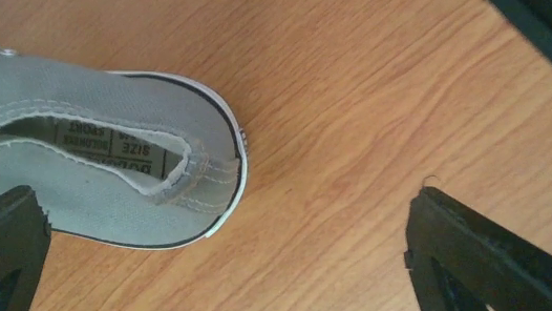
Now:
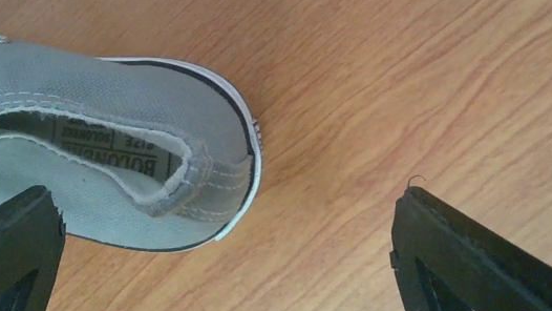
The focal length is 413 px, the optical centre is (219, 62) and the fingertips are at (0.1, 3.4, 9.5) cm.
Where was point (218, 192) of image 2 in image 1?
[212, 185]
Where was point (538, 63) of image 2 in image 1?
[487, 79]
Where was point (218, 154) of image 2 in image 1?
[212, 152]
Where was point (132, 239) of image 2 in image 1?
[131, 235]
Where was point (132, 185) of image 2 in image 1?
[137, 180]
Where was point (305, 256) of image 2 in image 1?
[286, 254]
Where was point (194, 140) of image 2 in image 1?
[193, 139]
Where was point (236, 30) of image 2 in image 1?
[225, 48]
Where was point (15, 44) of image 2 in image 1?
[27, 57]
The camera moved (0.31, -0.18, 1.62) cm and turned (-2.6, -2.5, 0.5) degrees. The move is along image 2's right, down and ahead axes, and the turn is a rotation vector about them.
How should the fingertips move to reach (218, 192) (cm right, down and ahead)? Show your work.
Same point in image 1: (212, 185)
Lens distortion: small
With the camera's turn undone = (212, 185) rotated by (2.6, 2.5, -0.5) degrees = (231, 165)
Disparity in y = 165 - 192 = -27 px
Pixels from centre = 165 - 62 = 103 px
Depth = (focal length * move down - pixels from centre * move ahead) / disparity = (413 * (-0.18) - 103 * 1.62) / (-27) = (-74.34 - 166.86) / (-27) = -241.2 / (-27) = 8.9 cm
Right of the camera = (x - centre x) * depth / focal length = (218 - 219) * 8.9 / 413 = 0.0 cm
Down from the camera = (y - centre y) * depth / focal length = (192 - 62) * 8.9 / 413 = 2.8 cm
Offset = (right, down, depth) - fingertips = (0.0, 2.8, 8.9) - (0.1, 3.4, 9.5) = (-0.1, -0.6, -0.6) cm
If I closed now, would that point be between the fingertips? yes
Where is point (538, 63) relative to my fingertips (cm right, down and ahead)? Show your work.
Same point in image 1: (487, 79)
Lens distortion: small
With the camera's turn undone = (487, 79) rotated by (2.6, 2.5, -0.5) degrees = (513, 58)
Disparity in x = 513 - 538 = -25 px
Pixels from centre = 513 - 219 = 294 px
Depth = (focal length * move right - pixels from centre * move ahead) / disparity = (413 * 0.31 - 294 * 1.62) / (-25) = (128.03 - 476.28) / (-25) = -348.25 / (-25) = 13.9 cm
Right of the camera ~ 10.9 cm
Down from the camera ~ 0.0 cm
Offset = (right, down, depth) - fingertips = (10.9, 0.0, 13.9) - (0.1, 3.4, 9.5) = (10.8, -3.4, 4.4) cm
If I closed now, would that point be between the fingertips? no
